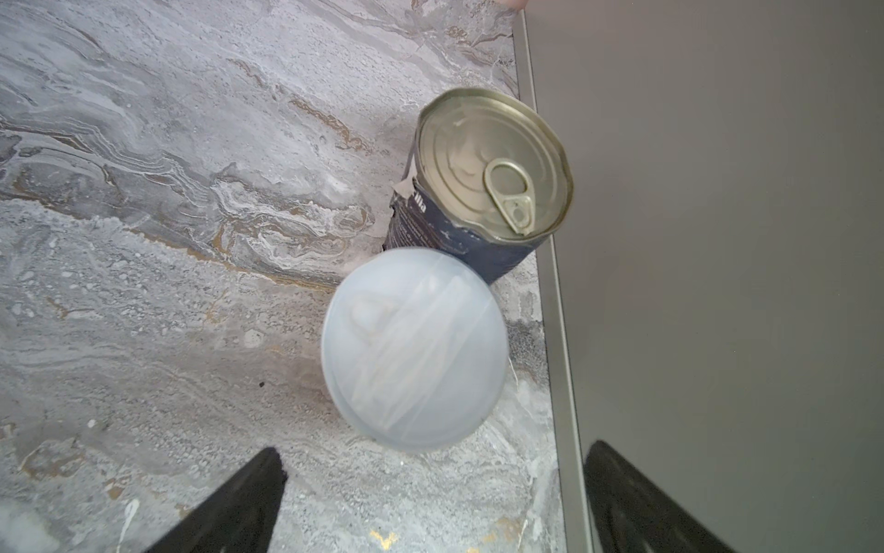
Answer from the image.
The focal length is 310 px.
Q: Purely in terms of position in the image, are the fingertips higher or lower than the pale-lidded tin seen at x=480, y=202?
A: lower
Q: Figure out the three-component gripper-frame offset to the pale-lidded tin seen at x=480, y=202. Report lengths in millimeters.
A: right: 21, up: 59 and forward: 65
